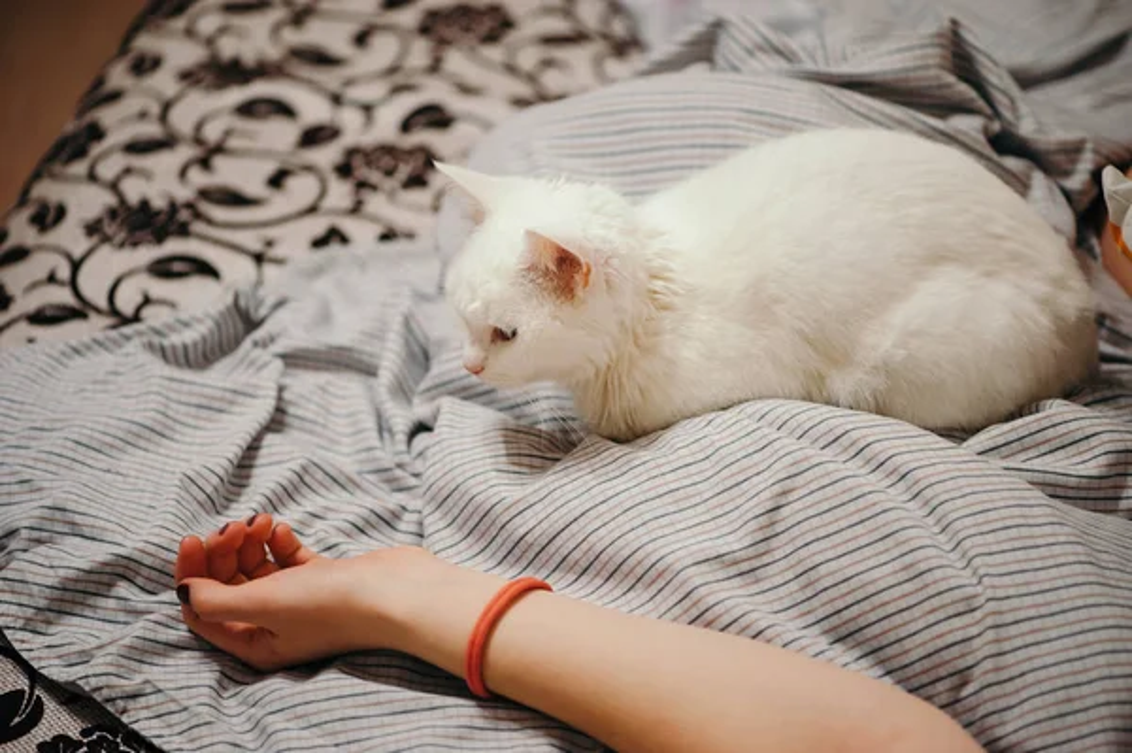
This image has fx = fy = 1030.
How far from the camera would you say the red bracelet located at column 489, row 627 is?
A) 520 millimeters
B) 1053 millimeters
A)

Teleop here, how wide is the white cat located at column 778, row 289 so I can set the jaws?
A) 286 millimeters
B) 79 millimeters
C) 151 millimeters
C)

Range to the white cat located at column 778, row 289?
A) 1091 millimeters
B) 1973 millimeters
C) 603 millimeters
D) 333 millimeters
C)

